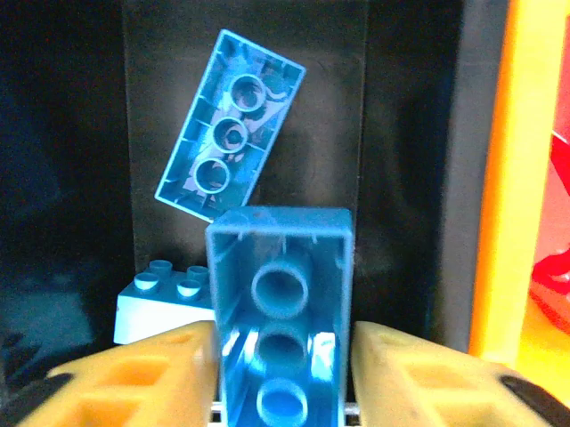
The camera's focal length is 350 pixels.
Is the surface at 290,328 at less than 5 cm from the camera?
no

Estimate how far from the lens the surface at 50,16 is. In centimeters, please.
approximately 10.3 cm

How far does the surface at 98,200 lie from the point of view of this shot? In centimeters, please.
approximately 12.7 cm

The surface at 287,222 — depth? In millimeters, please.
approximately 82 mm

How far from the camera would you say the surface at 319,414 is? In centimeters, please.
approximately 9.3 cm

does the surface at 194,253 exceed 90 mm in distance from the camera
yes

